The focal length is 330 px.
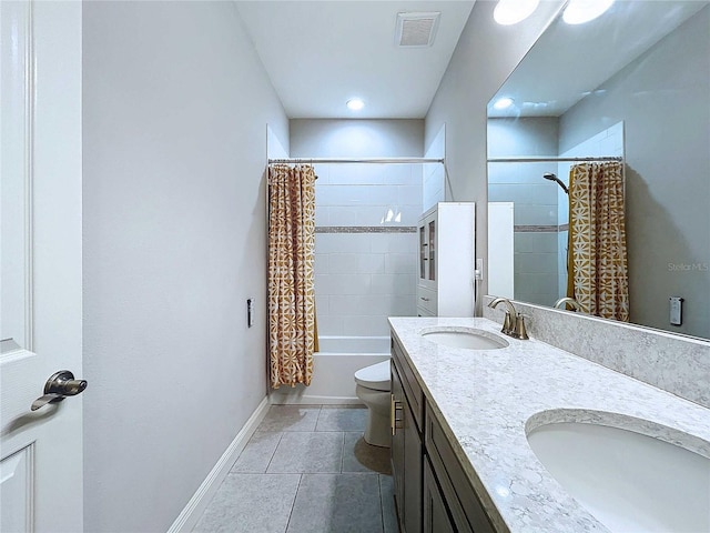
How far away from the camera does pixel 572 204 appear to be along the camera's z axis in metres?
1.11

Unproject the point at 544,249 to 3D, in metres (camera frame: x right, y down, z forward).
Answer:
(0.75, -0.07, 1.30)

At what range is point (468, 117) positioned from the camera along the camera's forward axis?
80.1 inches

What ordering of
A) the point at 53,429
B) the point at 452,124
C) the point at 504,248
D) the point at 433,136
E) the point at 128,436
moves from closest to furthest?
1. the point at 53,429
2. the point at 128,436
3. the point at 504,248
4. the point at 452,124
5. the point at 433,136

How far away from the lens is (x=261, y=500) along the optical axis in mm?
1588

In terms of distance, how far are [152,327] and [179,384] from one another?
1.02 feet

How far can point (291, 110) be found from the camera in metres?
3.27

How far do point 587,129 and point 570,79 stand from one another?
0.74 ft

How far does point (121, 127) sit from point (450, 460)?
1.24m

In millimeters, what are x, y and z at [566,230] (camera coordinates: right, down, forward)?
(751, -128, 1155)

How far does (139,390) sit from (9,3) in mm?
997

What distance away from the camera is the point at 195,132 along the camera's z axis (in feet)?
4.75

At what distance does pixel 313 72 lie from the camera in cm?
262

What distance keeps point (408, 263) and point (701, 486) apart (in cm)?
302

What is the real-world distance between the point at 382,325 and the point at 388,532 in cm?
213

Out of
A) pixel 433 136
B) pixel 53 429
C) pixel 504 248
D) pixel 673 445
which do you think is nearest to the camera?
pixel 673 445

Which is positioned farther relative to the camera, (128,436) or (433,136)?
(433,136)

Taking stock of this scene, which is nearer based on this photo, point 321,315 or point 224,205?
point 224,205

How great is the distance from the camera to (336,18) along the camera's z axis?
203 cm

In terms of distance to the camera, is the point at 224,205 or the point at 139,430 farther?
the point at 224,205

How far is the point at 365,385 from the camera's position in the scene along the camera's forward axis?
6.72ft

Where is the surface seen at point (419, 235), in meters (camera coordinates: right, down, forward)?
(0.50, -0.23, 2.50)

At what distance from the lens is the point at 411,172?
11.5 ft
